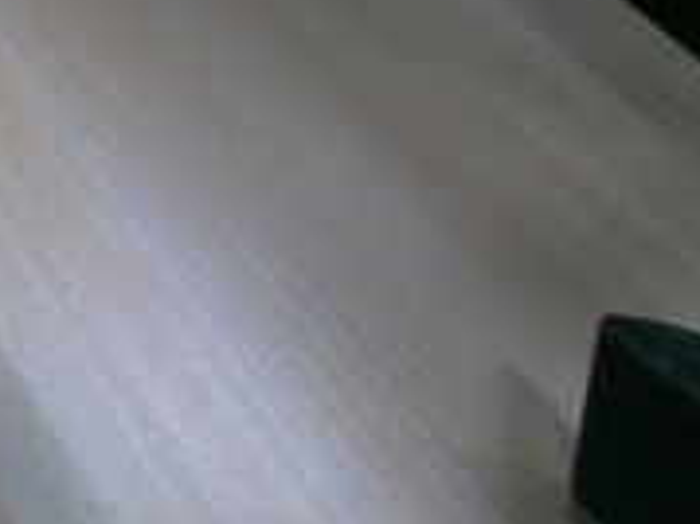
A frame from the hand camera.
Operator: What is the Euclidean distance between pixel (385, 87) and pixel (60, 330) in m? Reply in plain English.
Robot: Going straight from pixel (385, 87) to pixel (60, 330) covers 0.064 meters.
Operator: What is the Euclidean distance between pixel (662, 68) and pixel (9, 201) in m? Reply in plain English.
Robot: Going straight from pixel (662, 68) to pixel (9, 201) covers 0.103 meters.
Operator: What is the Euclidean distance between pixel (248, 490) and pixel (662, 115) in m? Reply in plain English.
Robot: Going straight from pixel (248, 490) to pixel (662, 115) covers 0.087 meters.
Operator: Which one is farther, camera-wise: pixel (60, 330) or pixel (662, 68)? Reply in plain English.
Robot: Looking at pixel (60, 330) and pixel (662, 68), the one further back is pixel (662, 68).
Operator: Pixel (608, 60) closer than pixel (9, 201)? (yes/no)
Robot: no
